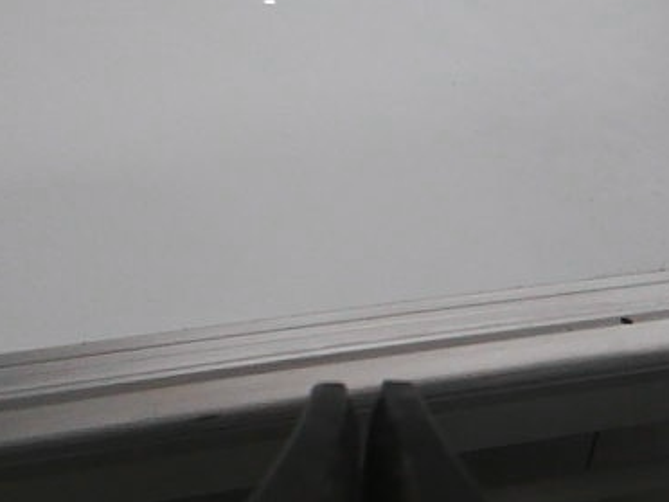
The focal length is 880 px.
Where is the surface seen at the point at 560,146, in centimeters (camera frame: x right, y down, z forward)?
(5.3, -2.4, 20.5)

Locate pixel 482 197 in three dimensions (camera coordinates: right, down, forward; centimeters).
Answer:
(3.4, -1.2, 20.2)

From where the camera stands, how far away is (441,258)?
19.9 cm

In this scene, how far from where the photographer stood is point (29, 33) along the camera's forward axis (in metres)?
0.193

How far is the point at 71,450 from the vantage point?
0.177m

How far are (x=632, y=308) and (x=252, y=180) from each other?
0.297ft

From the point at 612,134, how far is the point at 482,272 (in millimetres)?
46

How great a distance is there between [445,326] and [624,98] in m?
0.071

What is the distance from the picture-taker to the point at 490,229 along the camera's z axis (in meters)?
0.201

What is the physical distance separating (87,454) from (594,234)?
0.391 feet

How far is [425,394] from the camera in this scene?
0.189 meters

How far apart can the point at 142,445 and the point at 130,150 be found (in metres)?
0.062

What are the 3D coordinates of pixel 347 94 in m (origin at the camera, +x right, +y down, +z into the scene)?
(0.003, -0.036, 0.200)

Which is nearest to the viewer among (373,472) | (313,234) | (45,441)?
(373,472)

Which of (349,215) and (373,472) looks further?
(349,215)

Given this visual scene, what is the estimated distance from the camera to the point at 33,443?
6.88 inches

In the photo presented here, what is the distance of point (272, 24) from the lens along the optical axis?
200mm

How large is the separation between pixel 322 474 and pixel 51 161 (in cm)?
12.4

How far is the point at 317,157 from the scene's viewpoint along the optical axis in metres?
0.198

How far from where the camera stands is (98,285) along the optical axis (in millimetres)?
190

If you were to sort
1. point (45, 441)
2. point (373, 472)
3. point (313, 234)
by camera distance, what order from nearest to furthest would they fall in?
1. point (373, 472)
2. point (45, 441)
3. point (313, 234)

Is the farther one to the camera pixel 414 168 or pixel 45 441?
pixel 414 168
